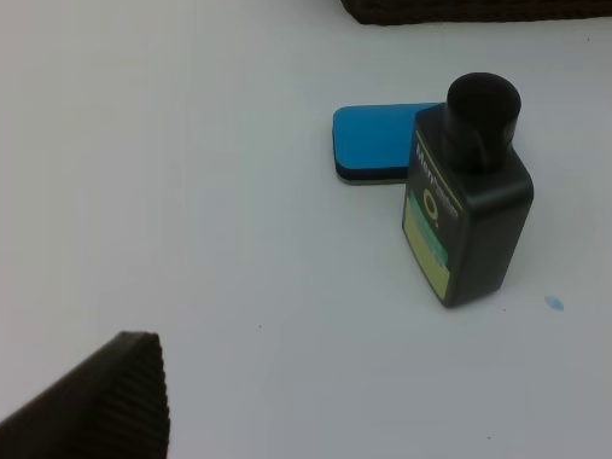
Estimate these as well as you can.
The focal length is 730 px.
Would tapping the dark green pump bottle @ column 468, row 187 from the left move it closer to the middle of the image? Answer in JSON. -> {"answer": "no"}
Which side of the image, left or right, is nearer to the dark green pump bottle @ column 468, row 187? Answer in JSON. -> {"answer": "right"}
